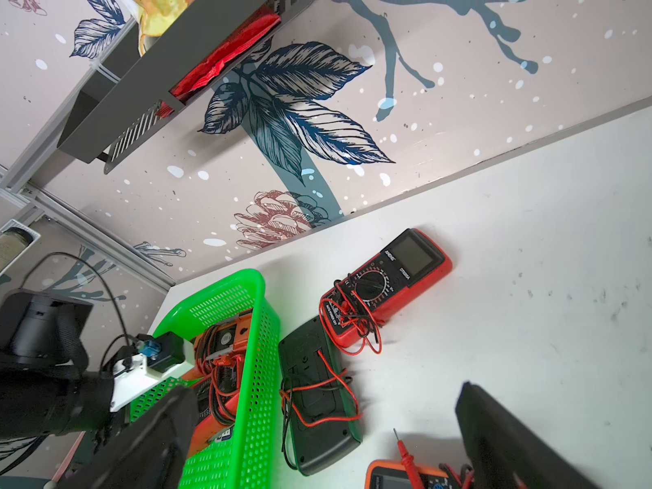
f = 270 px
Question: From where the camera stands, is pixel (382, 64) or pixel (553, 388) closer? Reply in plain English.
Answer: In the comparison between pixel (382, 64) and pixel (553, 388), the closer to the camera is pixel (553, 388).

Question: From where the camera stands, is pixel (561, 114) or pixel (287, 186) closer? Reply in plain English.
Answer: In the comparison between pixel (561, 114) and pixel (287, 186), the closer to the camera is pixel (561, 114).

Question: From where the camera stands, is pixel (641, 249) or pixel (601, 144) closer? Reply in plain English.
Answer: In the comparison between pixel (641, 249) and pixel (601, 144), the closer to the camera is pixel (641, 249).

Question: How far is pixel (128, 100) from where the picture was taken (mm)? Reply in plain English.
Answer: In camera coordinates, pixel (128, 100) has a depth of 308 millimeters.

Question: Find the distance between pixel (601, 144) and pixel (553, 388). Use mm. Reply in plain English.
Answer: The distance separating pixel (601, 144) and pixel (553, 388) is roughly 321 millimeters.

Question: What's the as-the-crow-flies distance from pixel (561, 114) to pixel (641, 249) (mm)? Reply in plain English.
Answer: distance from pixel (561, 114) to pixel (641, 249) is roughly 253 millimeters

